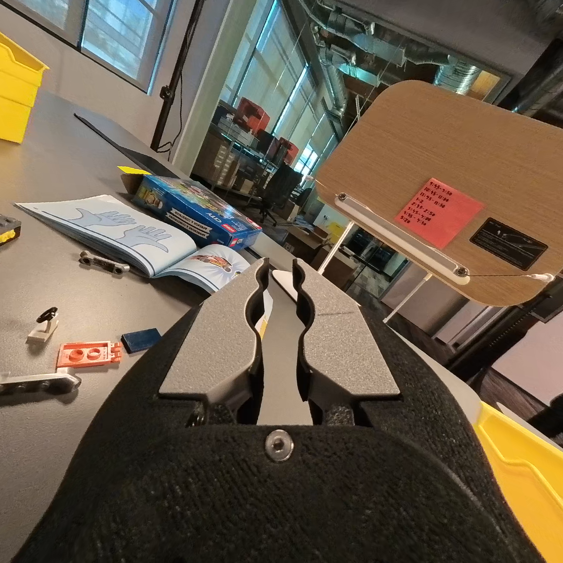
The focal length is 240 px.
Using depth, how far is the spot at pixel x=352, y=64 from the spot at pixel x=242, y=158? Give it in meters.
~2.13m
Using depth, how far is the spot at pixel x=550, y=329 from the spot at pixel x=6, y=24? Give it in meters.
~6.73m
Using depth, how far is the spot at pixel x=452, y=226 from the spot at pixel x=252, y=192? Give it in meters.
~4.65m
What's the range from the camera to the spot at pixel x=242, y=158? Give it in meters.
The camera is 3.98m from the spot at pixel x=242, y=158.
